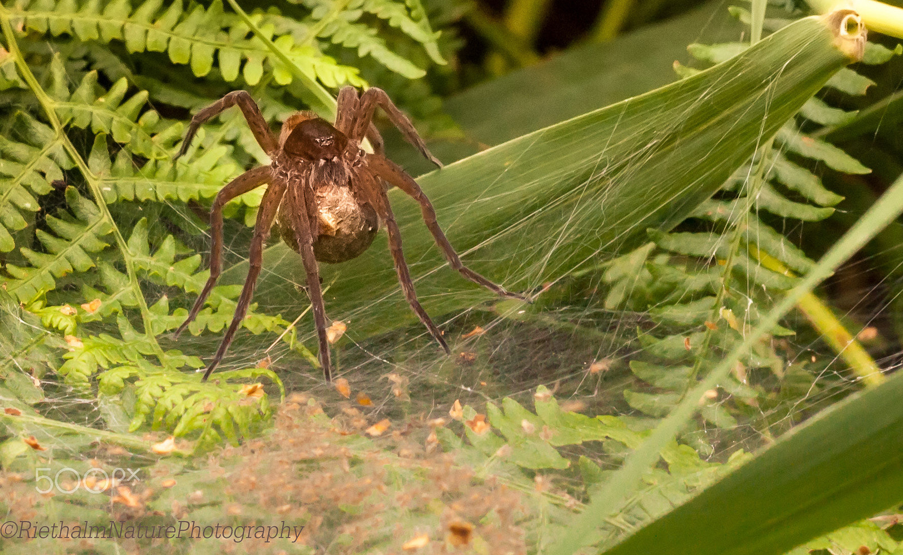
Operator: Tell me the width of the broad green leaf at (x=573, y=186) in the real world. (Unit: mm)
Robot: 23
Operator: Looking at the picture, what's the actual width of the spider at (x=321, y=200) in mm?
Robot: 55
